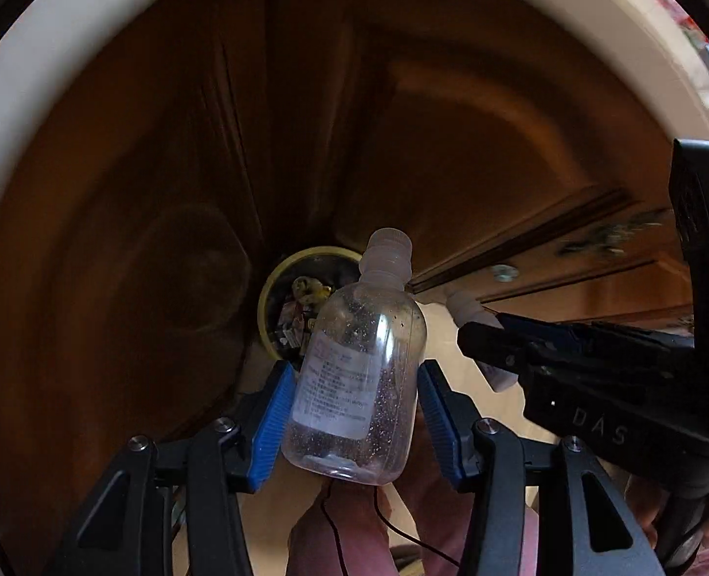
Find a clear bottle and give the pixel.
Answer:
(358, 377)

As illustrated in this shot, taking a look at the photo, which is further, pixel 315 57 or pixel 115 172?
pixel 315 57

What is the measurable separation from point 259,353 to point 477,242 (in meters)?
0.518

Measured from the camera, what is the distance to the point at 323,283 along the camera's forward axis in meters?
0.655

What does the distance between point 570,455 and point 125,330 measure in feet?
0.691

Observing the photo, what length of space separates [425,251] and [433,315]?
0.359m

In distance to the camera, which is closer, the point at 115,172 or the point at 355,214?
the point at 115,172

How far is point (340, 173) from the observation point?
0.319 meters

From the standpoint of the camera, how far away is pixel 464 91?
15.6cm

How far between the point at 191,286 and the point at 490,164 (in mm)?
278

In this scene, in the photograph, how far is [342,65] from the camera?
0.548 feet

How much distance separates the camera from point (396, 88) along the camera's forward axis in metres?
0.177

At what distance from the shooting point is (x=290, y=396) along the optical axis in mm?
106

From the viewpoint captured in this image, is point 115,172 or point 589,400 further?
point 115,172

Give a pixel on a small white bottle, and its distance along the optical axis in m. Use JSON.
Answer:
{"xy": [468, 306], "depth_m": 0.158}

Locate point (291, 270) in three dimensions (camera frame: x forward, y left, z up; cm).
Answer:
(53.3, 11.3, 3.2)

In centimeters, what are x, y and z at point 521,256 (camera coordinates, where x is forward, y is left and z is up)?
(32.1, -19.9, 3.8)

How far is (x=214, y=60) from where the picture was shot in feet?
0.374

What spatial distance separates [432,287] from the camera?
56.8 centimetres
